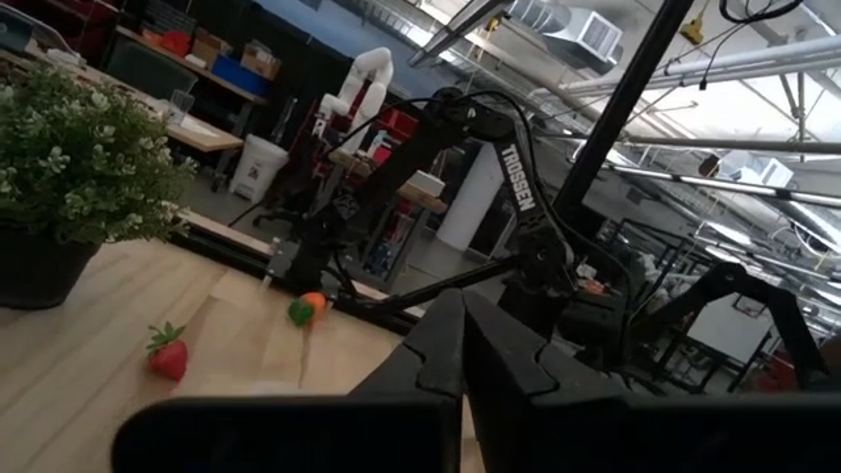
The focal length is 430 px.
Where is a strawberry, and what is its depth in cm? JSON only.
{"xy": [167, 348], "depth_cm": 39.5}
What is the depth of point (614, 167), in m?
5.305
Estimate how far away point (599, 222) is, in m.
5.237
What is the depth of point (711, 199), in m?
5.103
